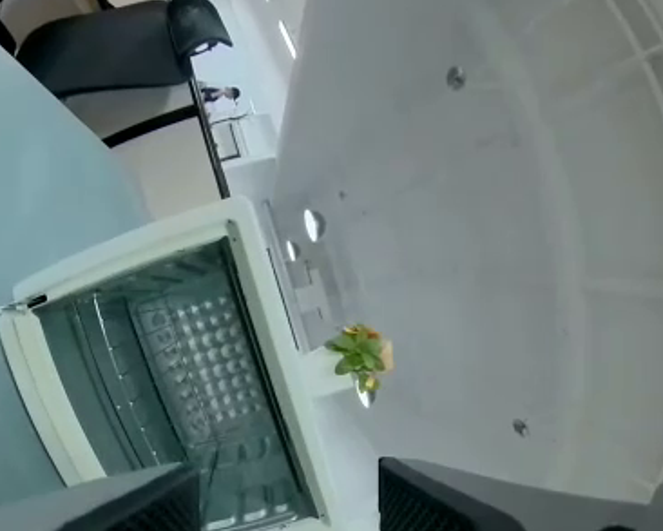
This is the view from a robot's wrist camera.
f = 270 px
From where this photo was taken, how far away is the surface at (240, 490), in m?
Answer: It's 0.275 m away.
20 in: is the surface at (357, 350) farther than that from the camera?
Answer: no
